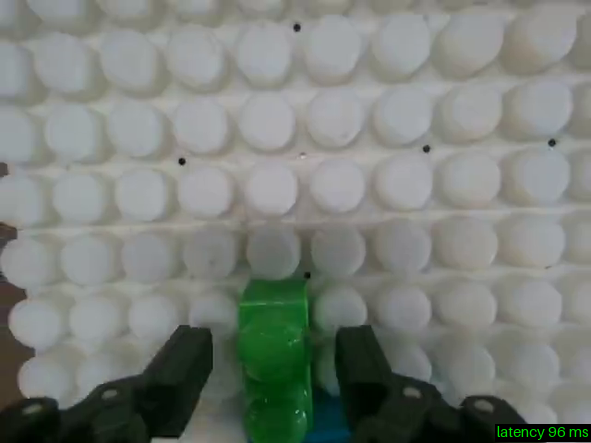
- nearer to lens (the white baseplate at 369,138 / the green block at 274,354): green block
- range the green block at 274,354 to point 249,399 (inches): 1.1
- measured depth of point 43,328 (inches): 7.3
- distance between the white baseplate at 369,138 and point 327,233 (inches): 2.0
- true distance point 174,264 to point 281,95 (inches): 3.9
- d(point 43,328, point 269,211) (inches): 5.3
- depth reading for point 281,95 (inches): 6.7
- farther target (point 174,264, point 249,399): point 174,264
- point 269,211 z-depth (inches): 6.7
